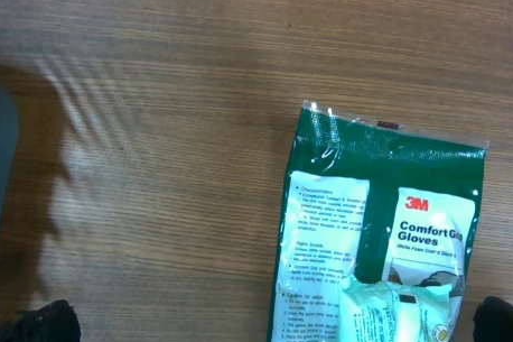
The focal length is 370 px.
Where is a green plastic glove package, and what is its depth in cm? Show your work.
Position in the image: (385, 181)
Endpoints: (279, 244), (465, 282)
Apparent span = √((465 − 279)² + (282 − 244)²) = 190 px
Real span ≈ 12.7 cm
Depth = focal length × real span / apparent span = 370 × 12.7 / 190 = 24.7 cm
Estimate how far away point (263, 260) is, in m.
0.243
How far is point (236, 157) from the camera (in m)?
0.244
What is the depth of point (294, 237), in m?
0.230
